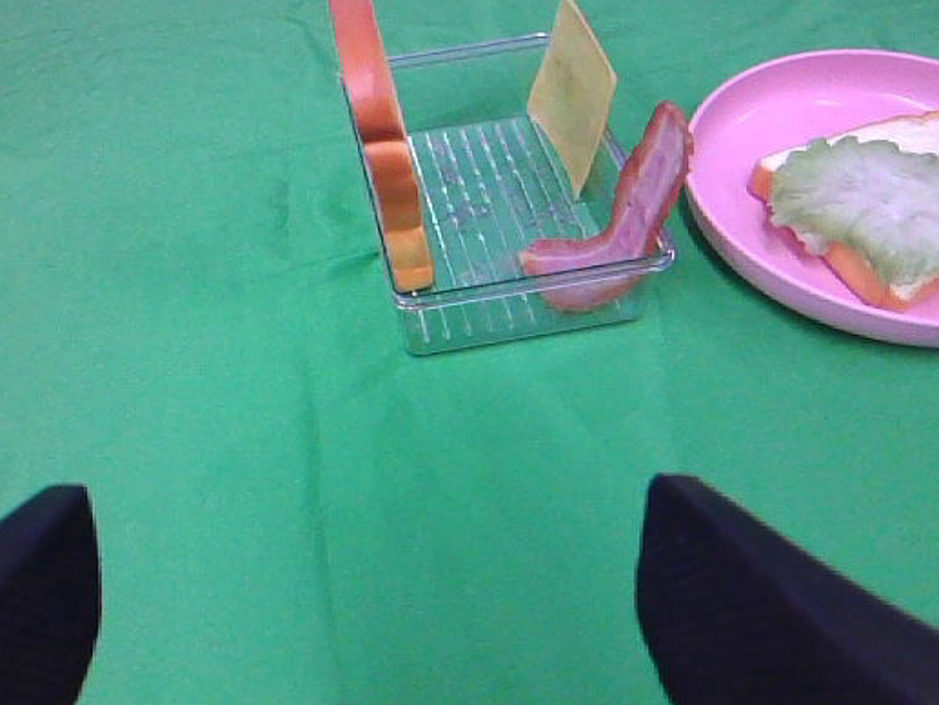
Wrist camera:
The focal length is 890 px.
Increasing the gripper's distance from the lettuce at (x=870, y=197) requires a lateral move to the left.
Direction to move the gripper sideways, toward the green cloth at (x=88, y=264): left.
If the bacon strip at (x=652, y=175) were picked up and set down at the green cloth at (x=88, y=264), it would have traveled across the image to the left.
